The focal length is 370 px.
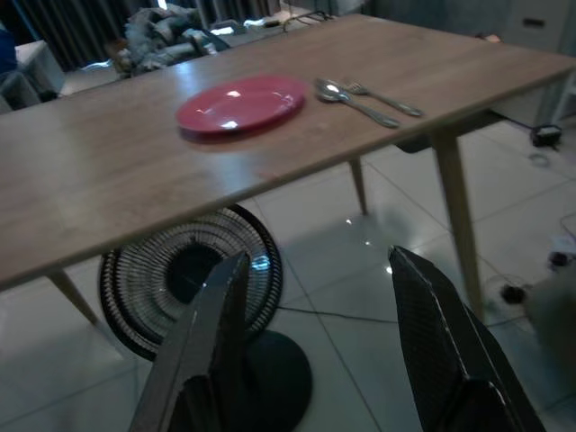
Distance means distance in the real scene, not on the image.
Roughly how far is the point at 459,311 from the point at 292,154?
1.307ft

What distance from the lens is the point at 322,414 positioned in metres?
0.871

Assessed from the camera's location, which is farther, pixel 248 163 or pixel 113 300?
pixel 113 300

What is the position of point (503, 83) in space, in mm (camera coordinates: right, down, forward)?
(277, -175, 478)

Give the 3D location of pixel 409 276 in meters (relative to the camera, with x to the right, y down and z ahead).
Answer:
(0.030, 0.015, 0.093)

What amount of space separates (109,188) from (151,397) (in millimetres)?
503

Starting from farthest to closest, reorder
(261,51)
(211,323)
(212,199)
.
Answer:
(261,51) > (212,199) > (211,323)

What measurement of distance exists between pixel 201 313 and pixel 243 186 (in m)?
0.353

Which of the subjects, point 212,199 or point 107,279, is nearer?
point 212,199

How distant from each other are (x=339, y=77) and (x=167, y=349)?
62.8cm

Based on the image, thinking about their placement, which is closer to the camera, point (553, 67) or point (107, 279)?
point (553, 67)

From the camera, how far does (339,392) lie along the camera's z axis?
2.940ft

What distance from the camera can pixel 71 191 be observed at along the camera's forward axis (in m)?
0.523

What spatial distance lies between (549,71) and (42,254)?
0.660 metres

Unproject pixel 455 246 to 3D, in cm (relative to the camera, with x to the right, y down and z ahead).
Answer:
(33.9, 5.9, 75.8)

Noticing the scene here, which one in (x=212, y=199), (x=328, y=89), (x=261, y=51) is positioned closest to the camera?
(x=212, y=199)

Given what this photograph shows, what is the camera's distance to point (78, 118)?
812mm

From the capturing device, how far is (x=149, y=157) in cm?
55.2

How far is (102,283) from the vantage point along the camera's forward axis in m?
0.648

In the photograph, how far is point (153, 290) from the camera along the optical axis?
2.211 feet

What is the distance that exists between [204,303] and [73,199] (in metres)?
0.509

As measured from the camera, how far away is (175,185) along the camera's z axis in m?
0.468

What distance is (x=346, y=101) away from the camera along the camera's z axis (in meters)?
0.542
